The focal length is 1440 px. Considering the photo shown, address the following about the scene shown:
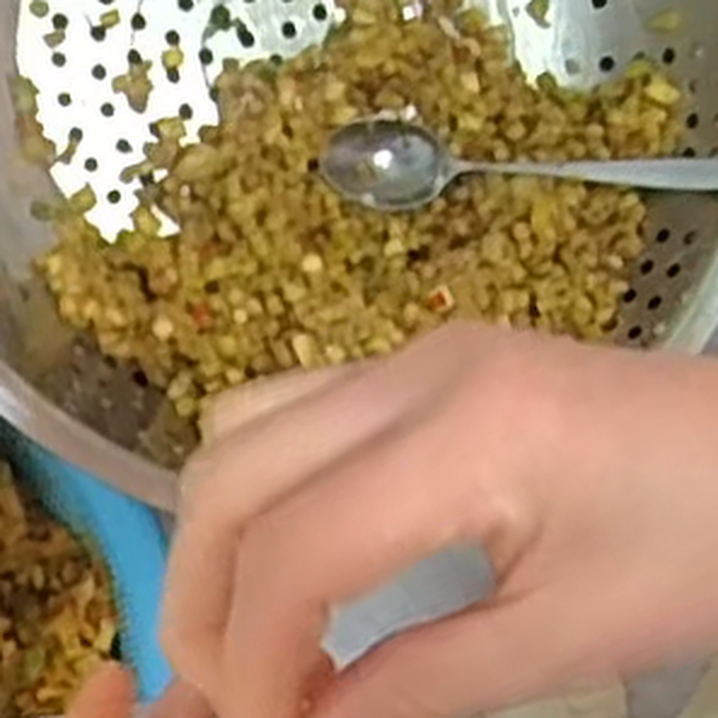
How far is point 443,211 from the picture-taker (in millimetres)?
673

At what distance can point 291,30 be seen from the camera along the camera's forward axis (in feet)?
2.196

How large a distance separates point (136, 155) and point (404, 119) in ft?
0.425

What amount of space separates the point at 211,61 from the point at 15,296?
144mm

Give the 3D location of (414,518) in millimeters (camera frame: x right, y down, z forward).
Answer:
(10, 27, 245)

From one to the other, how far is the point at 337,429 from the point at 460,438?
0.031m

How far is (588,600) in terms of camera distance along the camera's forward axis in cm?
25.8

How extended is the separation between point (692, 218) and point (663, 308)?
4.8 centimetres

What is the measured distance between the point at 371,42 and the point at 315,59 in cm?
2.7

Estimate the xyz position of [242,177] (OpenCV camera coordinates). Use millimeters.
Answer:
(-52, -81, 642)

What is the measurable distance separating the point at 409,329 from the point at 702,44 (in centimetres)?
20.2

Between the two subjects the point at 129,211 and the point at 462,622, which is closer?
the point at 462,622

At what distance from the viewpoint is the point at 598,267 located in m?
0.654

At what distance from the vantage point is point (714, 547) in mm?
259

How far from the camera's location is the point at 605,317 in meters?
0.653

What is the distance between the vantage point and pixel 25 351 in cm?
60.0

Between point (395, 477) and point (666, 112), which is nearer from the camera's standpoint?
point (395, 477)

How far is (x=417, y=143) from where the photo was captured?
2.187 feet

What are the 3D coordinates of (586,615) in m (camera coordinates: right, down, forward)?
(0.041, 0.046, 0.259)

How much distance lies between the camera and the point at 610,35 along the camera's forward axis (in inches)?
27.41

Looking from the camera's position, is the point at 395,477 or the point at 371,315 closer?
the point at 395,477
